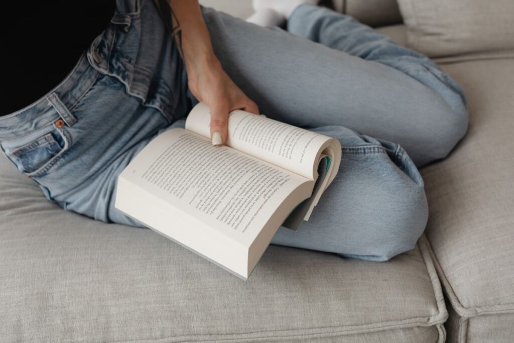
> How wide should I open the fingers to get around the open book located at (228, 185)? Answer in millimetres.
About 250 mm, judging by the image.
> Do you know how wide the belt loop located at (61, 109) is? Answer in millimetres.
Probably around 12 mm.
